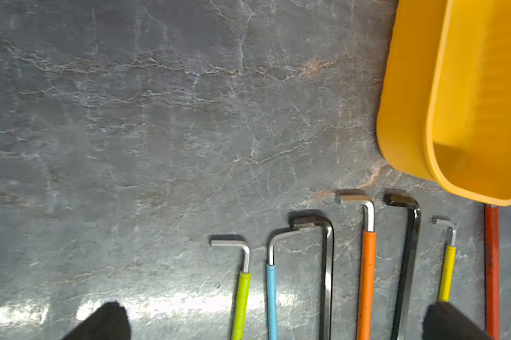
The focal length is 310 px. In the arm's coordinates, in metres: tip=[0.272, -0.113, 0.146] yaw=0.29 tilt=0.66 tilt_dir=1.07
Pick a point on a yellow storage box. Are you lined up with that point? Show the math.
Yellow storage box: pixel (477, 13)
Where the gripper would land if lowered straight down: (177, 218)
Gap right in the picture ≈ 0.322 m
Gap up in the picture ≈ 0.177 m
Picture right, in the arm's axes = (cos(yaw), sin(yaw)) = (cos(0.29), sin(0.29)) = (0.958, 0.286)
Picture up, in the arm's axes = (-sin(yaw), cos(yaw)) = (-0.286, 0.958)
Move = gap right * picture right + gap up * picture up = 0.322 * (0.958, 0.286) + 0.177 * (-0.286, 0.958) = (0.258, 0.262) m
New position = tip + move = (0.272, -0.113) + (0.258, 0.262) = (0.530, 0.149) m
Distance to move = sqrt(0.258^2 + 0.262^2) = 0.368 m
Lined up (within 0.02 m)? 0.368 >= 0.02, so no
